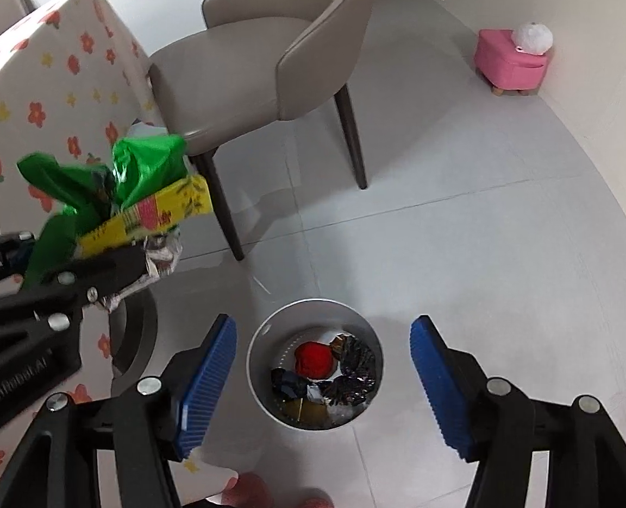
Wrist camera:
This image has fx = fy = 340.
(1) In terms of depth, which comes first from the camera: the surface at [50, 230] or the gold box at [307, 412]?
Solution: The surface at [50, 230] is closer.
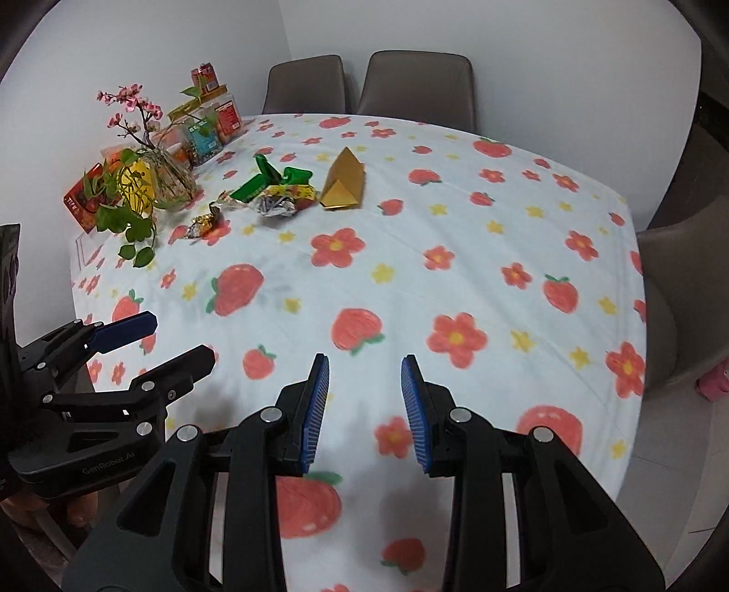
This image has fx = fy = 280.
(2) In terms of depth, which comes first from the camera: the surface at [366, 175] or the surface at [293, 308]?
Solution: The surface at [293, 308] is closer.
